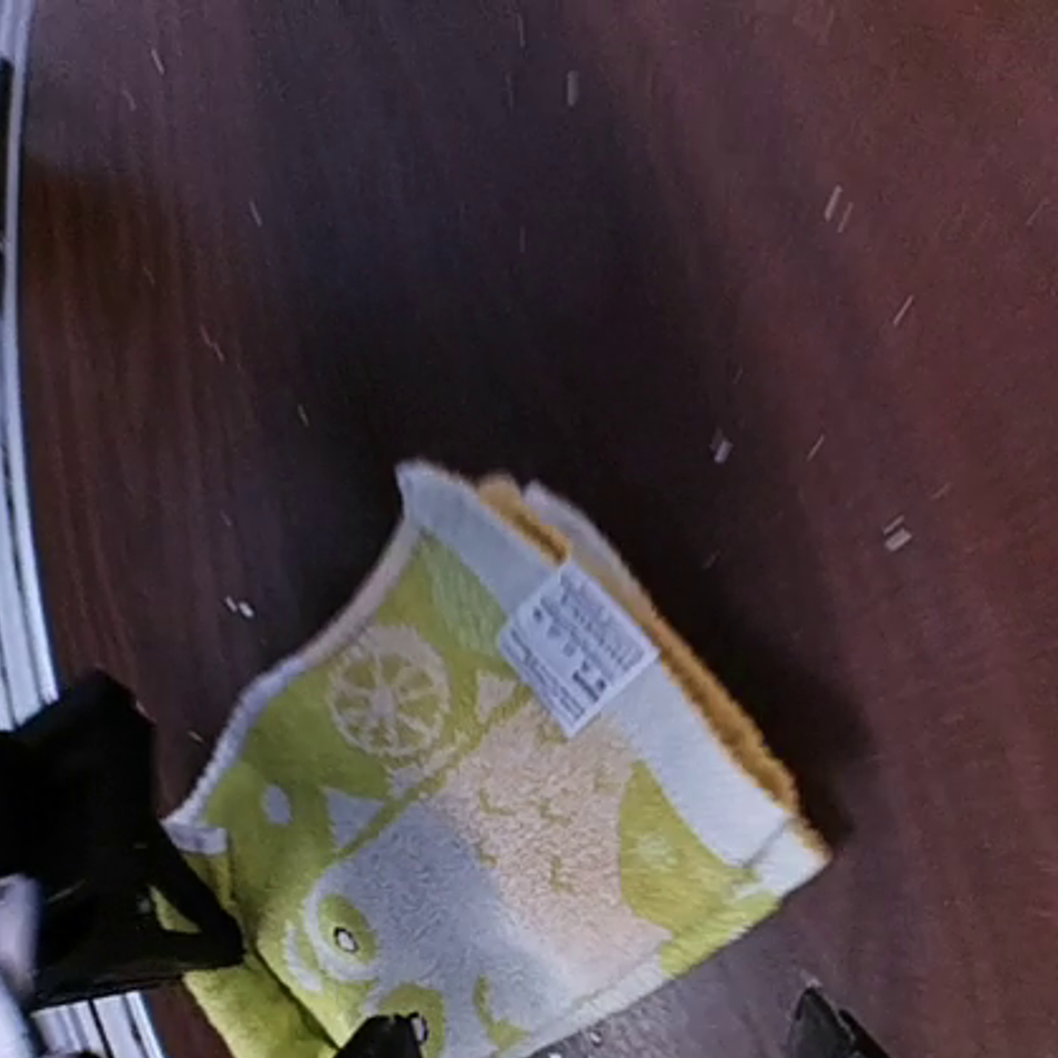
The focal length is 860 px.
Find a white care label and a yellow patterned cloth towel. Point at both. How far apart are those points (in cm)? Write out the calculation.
White care label: at (571, 645), depth ≈ 21.3 cm
Yellow patterned cloth towel: at (470, 869), depth ≈ 22.9 cm
Offset across the image ≈ 7.0 cm
Depth offset = 22.9 - 21.3 = 1.6 cm
Total distance = √(offset across the image² + depth offset²) = √(7.0² + 1.6²) = 7.2 cm
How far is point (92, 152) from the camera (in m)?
0.352
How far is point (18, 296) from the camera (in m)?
0.365
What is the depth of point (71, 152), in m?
0.362
